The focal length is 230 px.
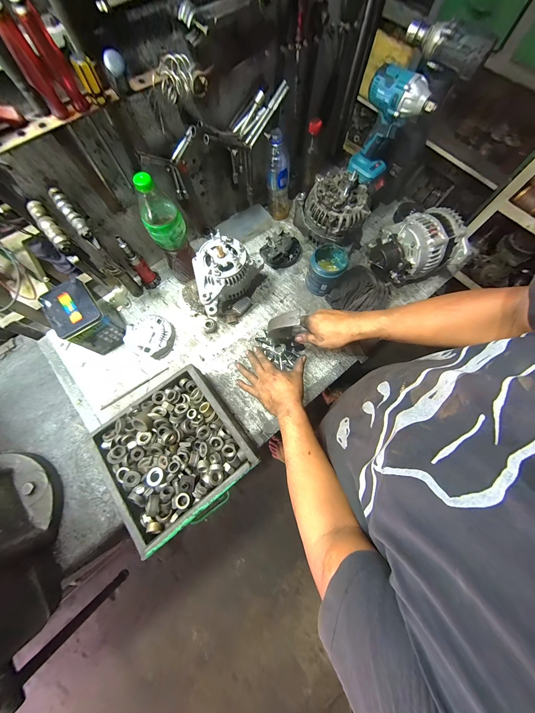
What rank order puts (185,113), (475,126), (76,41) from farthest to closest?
(475,126)
(185,113)
(76,41)

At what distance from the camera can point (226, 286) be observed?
0.54 metres

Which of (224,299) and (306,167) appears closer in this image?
(224,299)

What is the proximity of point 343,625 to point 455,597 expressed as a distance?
5.08 inches

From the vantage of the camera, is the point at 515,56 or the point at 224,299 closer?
the point at 224,299

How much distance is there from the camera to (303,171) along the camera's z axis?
67.1 cm

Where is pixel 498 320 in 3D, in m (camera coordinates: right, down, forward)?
(0.335, -0.052, 0.333)

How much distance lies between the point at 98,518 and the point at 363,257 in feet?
3.12

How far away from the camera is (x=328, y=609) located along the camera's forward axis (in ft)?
0.78

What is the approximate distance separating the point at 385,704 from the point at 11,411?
855 millimetres

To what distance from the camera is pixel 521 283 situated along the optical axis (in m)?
1.10

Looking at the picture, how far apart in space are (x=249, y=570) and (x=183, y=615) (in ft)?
1.45

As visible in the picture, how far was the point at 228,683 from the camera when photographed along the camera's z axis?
1.05 m

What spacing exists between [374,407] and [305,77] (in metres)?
0.72

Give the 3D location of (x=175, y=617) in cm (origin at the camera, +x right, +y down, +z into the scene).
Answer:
(-47.8, 136.1, 120.0)

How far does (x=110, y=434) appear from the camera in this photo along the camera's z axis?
463 mm

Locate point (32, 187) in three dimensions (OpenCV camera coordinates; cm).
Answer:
(-39.3, -28.3, 38.4)

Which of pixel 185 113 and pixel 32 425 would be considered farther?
pixel 32 425

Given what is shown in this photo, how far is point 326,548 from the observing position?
0.30m

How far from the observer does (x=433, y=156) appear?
3.994 ft

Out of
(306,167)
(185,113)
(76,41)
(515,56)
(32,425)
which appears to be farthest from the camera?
(515,56)

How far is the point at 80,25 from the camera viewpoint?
0.967 feet

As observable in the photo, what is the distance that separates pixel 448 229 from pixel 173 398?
0.73 meters
